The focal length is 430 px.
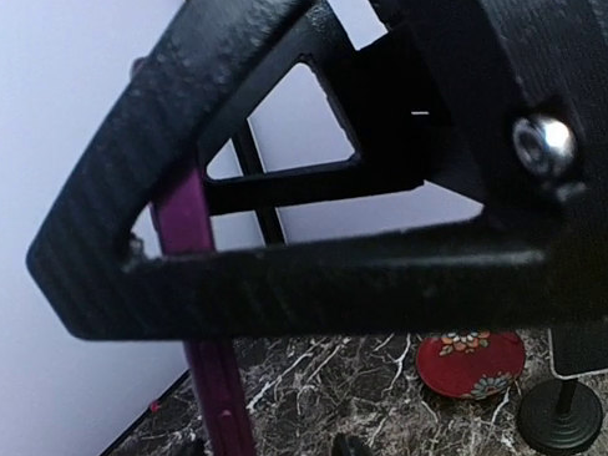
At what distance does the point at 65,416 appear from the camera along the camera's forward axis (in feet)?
1.71

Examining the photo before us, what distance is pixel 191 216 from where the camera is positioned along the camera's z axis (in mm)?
55

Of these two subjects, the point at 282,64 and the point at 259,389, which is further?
the point at 259,389

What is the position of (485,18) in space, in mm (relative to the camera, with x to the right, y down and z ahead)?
(18, -20, 36)

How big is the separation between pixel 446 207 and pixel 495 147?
0.66 m

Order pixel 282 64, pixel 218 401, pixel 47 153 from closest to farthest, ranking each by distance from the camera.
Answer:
pixel 218 401, pixel 282 64, pixel 47 153

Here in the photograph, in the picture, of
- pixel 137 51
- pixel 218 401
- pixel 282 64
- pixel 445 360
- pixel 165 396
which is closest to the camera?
pixel 218 401

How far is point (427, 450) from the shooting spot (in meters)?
0.46

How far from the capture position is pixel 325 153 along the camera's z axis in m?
0.75

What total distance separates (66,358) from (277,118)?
54.1 centimetres

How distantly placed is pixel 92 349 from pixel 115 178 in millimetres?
626

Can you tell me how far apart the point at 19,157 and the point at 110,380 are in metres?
0.36

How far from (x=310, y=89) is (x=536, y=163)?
2.288 ft

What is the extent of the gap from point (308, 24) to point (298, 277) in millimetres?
95

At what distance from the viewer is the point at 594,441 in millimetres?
383

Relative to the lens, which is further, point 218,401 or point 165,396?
point 165,396

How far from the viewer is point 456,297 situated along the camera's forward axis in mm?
44

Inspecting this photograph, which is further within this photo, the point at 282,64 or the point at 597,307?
the point at 282,64

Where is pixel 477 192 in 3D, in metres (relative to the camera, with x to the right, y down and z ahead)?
(0.043, -0.009, 0.099)

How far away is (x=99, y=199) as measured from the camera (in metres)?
0.04

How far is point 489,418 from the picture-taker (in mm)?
470

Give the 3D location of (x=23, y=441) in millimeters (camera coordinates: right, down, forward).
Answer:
(-389, 305, 457)

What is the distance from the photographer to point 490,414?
1.558 feet
